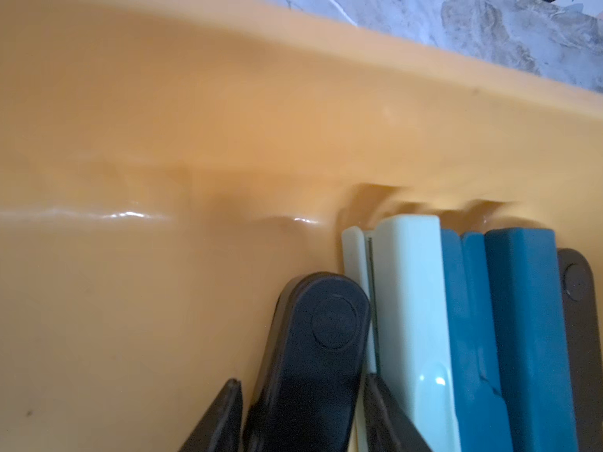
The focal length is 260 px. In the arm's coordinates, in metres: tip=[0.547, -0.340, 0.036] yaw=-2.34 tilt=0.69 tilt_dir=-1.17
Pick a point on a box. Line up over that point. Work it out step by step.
Box: at (122, 214)
Going straight down, the gripper lands at: (298, 390)
Offset right in the picture ≈ -0.063 m
Offset up in the picture ≈ 0.059 m
Picture right, in the arm's axes = (cos(yaw), sin(yaw)) = (cos(-2.34), sin(-2.34)) = (-0.696, -0.718)
Picture up, in the arm's axes = (-sin(yaw), cos(yaw)) = (0.718, -0.696)
Move = offset right * picture right + offset up * picture up = -0.063 * (-0.696, -0.718) + 0.059 * (0.718, -0.696) = (0.086, 0.004) m
Goal = tip + move = (0.547, -0.340) + (0.086, 0.004) = (0.633, -0.336) m
Length of the move = sqrt(0.086^2 + 0.004^2) = 0.086 m
Already lined up (within 0.02 m)? 0.086 >= 0.02, so no
